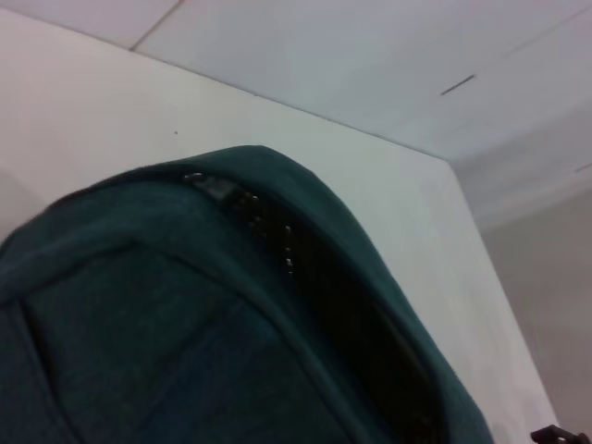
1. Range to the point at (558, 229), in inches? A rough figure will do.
Approximately 64 inches.
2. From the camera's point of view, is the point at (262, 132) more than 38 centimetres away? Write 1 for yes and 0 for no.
1
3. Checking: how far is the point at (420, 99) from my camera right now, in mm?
Approximately 687 millimetres.
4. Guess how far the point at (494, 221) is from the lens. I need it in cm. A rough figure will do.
Approximately 158 centimetres.
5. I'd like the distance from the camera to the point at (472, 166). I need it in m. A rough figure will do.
Approximately 1.01 metres.
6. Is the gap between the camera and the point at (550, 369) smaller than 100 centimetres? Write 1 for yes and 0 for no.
0
